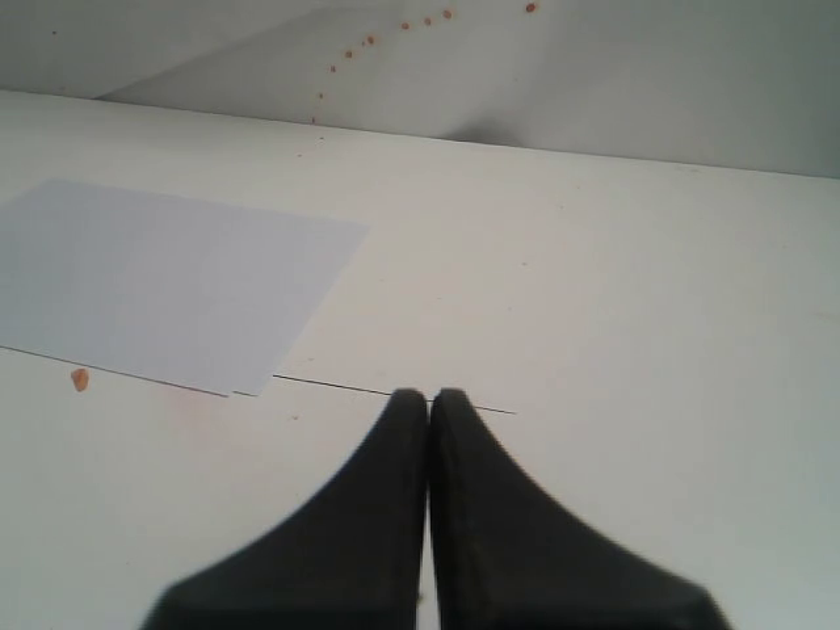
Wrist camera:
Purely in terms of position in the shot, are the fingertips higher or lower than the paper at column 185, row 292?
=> The fingertips are lower in the shot.
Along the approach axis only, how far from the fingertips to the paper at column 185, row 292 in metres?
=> 0.329m from the fingertips.
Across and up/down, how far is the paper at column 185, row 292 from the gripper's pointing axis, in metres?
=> You'd move 0.162m left and 0.087m down.
